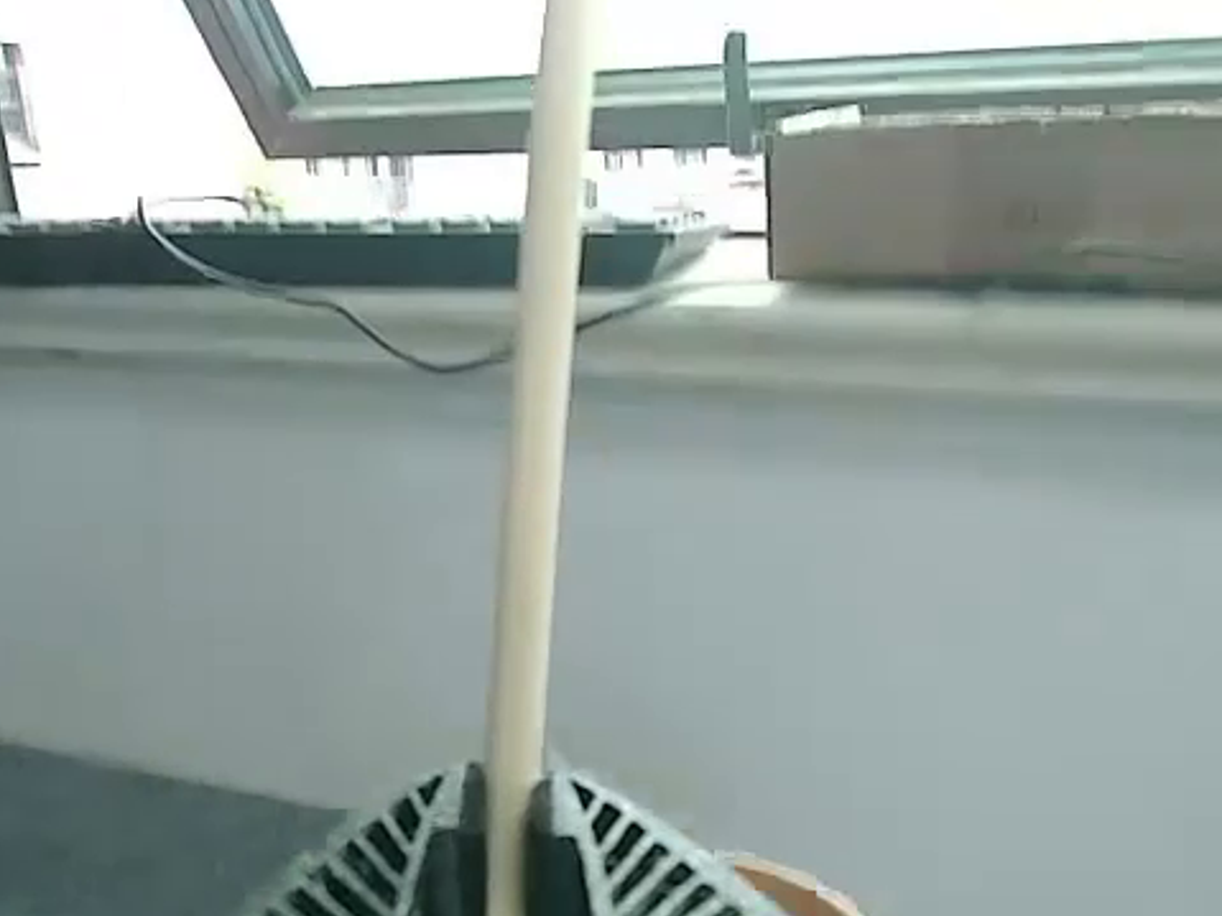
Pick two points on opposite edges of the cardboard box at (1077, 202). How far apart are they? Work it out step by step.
True size ~ 4.5 cm
Opposite edges: (1077, 111), (1078, 267)
Apparent size = sqrt((1078 - 1077)**2 + (267 - 111)**2) = 156 px
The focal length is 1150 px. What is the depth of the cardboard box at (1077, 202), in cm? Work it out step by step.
Depth = focal length * true size / apparent size = 1150 * 4.5 / 156 = 33.2 cm
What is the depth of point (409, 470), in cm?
49.9
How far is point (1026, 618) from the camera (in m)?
0.41
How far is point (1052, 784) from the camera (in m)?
0.43
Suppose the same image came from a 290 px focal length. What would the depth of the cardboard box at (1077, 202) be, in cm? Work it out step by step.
Depth = focal length * true size / apparent size = 290 * 4.5 / 156 = 8.4 cm
